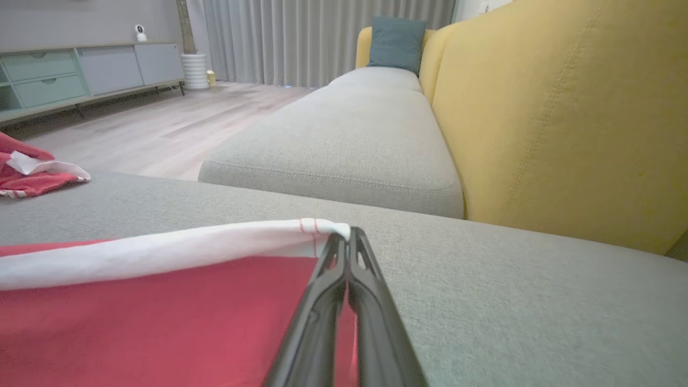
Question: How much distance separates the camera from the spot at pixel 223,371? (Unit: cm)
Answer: Close to 14.7 centimetres.

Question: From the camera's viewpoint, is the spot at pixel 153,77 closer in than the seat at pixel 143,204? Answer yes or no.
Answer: no

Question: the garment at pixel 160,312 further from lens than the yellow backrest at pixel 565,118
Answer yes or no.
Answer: no

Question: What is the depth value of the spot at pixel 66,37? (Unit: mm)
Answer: Approximately 1861 millimetres.

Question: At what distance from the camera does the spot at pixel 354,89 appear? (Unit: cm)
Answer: Looks like 113.9 centimetres.

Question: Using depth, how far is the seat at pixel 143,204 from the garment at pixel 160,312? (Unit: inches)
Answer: Approximately 8.0 inches.

